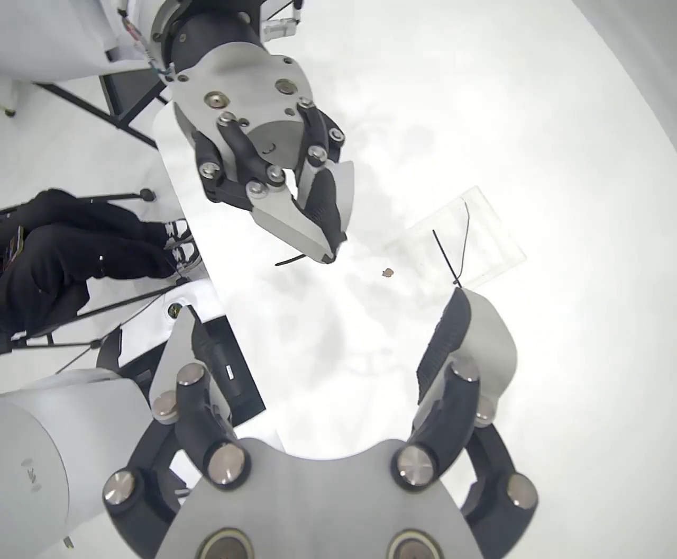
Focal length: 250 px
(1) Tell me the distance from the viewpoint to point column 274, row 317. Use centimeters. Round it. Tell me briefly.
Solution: Close to 36 centimeters.
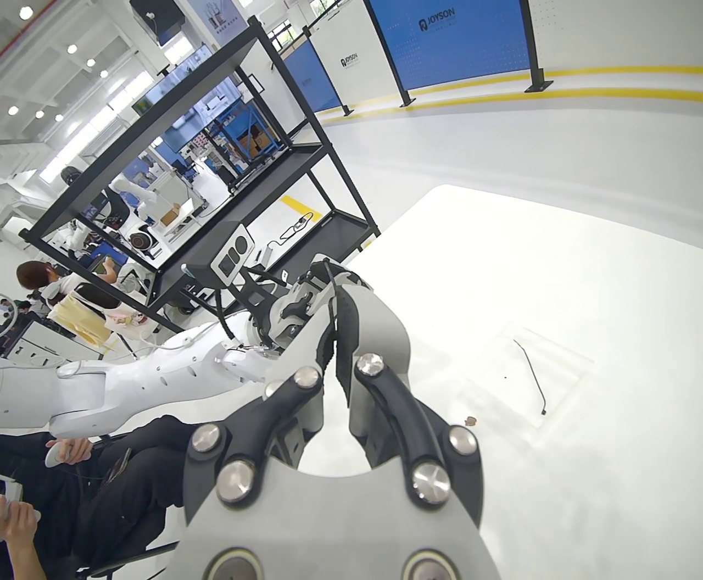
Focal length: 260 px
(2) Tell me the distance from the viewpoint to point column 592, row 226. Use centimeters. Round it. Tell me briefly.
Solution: Close to 38 centimeters.
